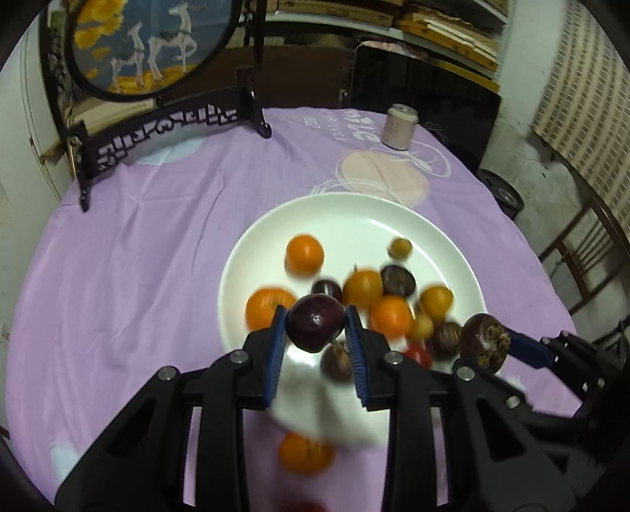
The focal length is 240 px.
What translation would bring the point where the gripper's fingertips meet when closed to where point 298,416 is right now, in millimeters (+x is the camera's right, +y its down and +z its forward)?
(-11, 79, 7)

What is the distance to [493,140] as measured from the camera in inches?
45.67

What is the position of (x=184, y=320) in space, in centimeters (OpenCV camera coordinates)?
(-12.0, 6.5, 19.3)

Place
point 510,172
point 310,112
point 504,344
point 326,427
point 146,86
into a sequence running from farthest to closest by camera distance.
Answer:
point 510,172
point 310,112
point 146,86
point 326,427
point 504,344

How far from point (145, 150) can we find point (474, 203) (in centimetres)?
62.2

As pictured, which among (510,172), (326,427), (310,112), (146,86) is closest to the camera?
(326,427)

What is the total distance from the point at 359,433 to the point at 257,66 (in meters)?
0.555

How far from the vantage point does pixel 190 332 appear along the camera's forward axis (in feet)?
0.614

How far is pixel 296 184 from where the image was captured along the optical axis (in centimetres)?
33.7

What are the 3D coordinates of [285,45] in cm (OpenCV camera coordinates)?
(-12.6, -88.9, 76.6)

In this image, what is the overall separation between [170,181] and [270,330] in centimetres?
33.7

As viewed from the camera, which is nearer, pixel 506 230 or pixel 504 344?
pixel 504 344

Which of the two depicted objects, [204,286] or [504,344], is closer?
[504,344]

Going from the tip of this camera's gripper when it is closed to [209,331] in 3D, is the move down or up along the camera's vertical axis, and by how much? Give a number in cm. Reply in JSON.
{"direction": "down", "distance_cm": 3.7}

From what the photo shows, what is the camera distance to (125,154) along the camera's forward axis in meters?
0.326

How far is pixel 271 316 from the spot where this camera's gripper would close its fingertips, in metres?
0.055

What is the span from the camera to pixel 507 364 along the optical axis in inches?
7.44

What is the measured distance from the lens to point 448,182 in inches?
15.49

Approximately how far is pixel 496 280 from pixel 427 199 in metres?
0.165

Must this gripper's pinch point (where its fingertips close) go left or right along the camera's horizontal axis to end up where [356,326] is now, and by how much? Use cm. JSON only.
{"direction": "right", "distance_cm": 1.8}

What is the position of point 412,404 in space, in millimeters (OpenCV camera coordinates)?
(28, 44, 55)

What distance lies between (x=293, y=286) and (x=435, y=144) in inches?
20.40

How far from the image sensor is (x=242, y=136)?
0.425 meters

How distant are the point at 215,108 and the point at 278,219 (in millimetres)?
324

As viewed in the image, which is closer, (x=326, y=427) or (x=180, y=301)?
(x=326, y=427)

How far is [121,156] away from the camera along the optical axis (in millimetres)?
321

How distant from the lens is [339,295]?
20.5 centimetres
